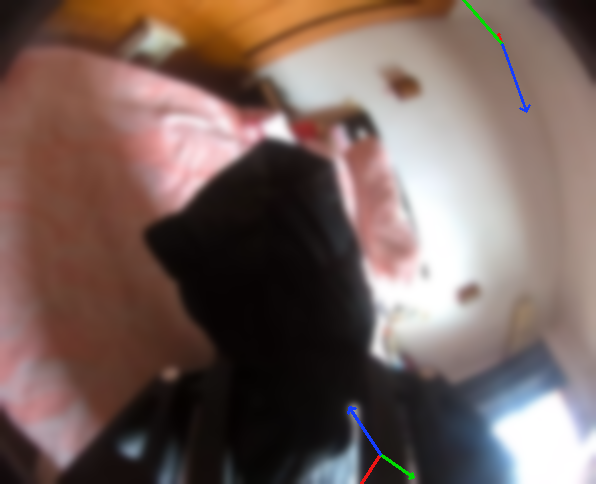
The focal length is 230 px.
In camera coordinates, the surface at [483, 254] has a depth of 1.73 m.
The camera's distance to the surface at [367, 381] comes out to 0.07 m.
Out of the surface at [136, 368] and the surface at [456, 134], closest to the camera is the surface at [136, 368].
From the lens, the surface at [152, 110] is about 0.25 m away.
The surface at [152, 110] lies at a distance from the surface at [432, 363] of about 3.19 m.
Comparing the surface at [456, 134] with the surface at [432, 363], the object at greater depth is the surface at [432, 363].
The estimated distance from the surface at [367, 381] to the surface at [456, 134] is 2.28 m.
